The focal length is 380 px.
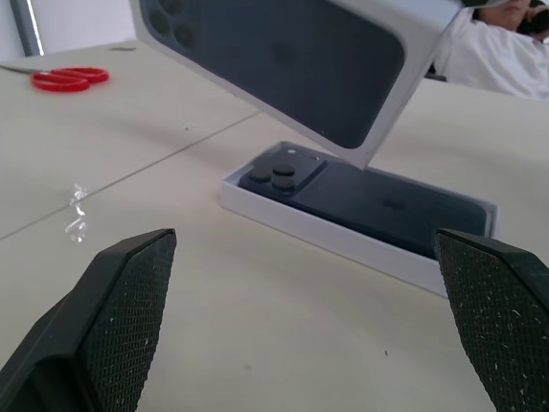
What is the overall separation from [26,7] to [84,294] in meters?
1.064

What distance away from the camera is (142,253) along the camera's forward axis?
0.080m

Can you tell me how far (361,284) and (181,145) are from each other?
0.220 metres

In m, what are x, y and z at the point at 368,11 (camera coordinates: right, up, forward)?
(0.032, 0.067, 0.129)

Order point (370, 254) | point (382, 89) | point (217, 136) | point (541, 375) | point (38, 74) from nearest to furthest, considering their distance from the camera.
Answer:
point (541, 375) < point (382, 89) < point (370, 254) < point (217, 136) < point (38, 74)

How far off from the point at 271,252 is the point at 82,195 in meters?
0.148

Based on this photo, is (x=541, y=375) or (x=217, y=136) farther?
(x=217, y=136)

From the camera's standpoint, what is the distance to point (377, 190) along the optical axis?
0.846 feet

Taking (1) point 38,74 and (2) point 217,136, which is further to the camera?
(1) point 38,74

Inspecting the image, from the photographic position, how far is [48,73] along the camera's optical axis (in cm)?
47.5

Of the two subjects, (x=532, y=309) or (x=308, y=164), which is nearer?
(x=532, y=309)

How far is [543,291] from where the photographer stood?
6.5 centimetres

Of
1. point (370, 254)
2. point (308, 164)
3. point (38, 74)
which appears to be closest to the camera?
point (370, 254)

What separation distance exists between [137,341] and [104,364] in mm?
13

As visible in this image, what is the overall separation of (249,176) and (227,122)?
0.550 ft

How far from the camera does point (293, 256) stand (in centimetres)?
23.5

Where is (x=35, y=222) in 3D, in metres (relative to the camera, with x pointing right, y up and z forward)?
(-0.157, -0.011, 0.243)

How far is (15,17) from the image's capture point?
85.1cm

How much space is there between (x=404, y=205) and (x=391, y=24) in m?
0.139

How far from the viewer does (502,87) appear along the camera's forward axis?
40.72 inches

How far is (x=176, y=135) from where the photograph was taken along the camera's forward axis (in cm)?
36.9

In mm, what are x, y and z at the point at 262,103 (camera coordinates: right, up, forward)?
(-6, 54, 197)

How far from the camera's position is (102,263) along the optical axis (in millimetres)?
73
